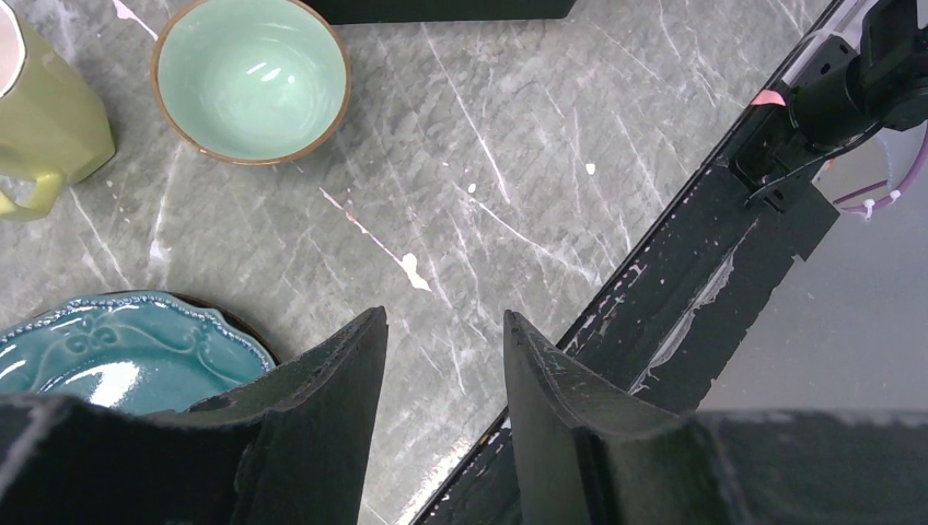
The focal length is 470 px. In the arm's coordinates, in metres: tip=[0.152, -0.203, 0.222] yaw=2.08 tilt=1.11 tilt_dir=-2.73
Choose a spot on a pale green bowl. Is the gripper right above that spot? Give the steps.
Pale green bowl: pixel (250, 60)
Going straight down, the gripper lands at: (399, 347)
Error right in the image ≈ -0.116 m
Error up in the image ≈ 0.195 m
Image right, in the arm's axes = (cos(yaw), sin(yaw)) = (cos(2.08), sin(2.08)) = (-0.487, 0.873)
Image up, in the arm's axes = (-sin(yaw), cos(yaw)) = (-0.873, -0.487)
Move = error right · image right + error up · image up = -0.116 · (-0.487, 0.873) + 0.195 · (-0.873, -0.487) = (-0.114, -0.196) m
New position = tip + move = (0.152, -0.203) + (-0.114, -0.196) = (0.038, -0.399) m
Distance to move = √((-0.114)² + (-0.196)²) = 0.227 m
Lined up (within 0.02 m)? 0.227 ≥ 0.02, so no
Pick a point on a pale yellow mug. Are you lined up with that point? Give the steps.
Pale yellow mug: pixel (56, 137)
Going straight down, the gripper lands at: (399, 347)
Error right in the image ≈ -0.205 m
Error up in the image ≈ 0.111 m
Image right, in the arm's axes = (cos(yaw), sin(yaw)) = (cos(2.08), sin(2.08)) = (-0.487, 0.873)
Image up, in the arm's axes = (-sin(yaw), cos(yaw)) = (-0.873, -0.487)
Move = error right · image right + error up · image up = -0.205 · (-0.487, 0.873) + 0.111 · (-0.873, -0.487) = (0.003, -0.233) m
New position = tip + move = (0.152, -0.203) + (0.003, -0.233) = (0.155, -0.436) m
Distance to move = √(0.003² + (-0.233)²) = 0.233 m
Lined up (within 0.02 m)? 0.233 ≥ 0.02, so no
